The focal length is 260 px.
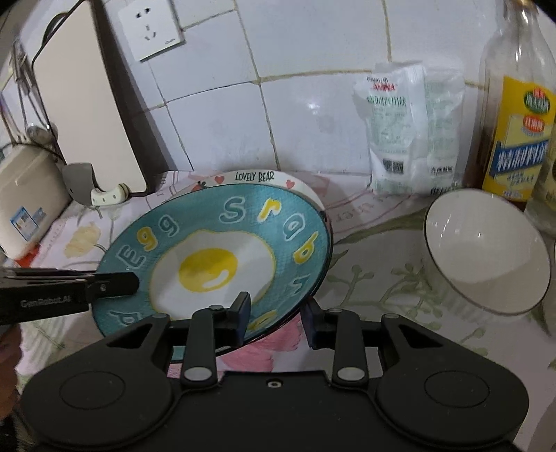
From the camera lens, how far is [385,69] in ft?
0.631

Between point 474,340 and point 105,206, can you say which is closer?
point 474,340

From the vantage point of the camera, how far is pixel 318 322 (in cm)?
9.9

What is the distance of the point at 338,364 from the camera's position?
62 mm

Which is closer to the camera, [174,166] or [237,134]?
[237,134]

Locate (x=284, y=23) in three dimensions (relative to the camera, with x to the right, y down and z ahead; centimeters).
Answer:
(1.1, -22.5, 19.9)

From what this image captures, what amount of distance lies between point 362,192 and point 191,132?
0.839ft

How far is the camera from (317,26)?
193 mm

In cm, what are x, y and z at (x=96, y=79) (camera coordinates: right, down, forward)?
(-26.3, -23.9, 26.1)

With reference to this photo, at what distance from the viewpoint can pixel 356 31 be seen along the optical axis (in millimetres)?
184

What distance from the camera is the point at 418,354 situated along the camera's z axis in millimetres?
60

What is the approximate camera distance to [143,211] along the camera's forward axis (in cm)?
35.9

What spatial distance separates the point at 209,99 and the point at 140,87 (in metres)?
0.122

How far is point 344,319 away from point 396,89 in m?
0.221

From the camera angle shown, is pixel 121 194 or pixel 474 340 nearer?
pixel 474 340

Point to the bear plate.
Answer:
(299,184)

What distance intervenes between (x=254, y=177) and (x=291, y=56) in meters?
0.144

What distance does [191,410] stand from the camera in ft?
0.150
